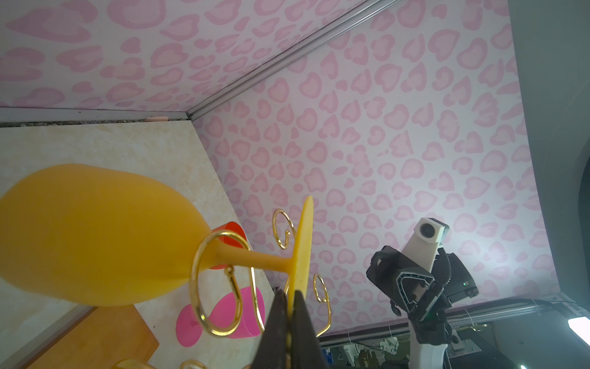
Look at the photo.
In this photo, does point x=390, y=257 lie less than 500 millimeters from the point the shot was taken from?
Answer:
yes
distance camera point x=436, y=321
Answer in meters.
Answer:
0.381 meters
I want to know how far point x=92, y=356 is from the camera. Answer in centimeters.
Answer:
28.4 centimeters
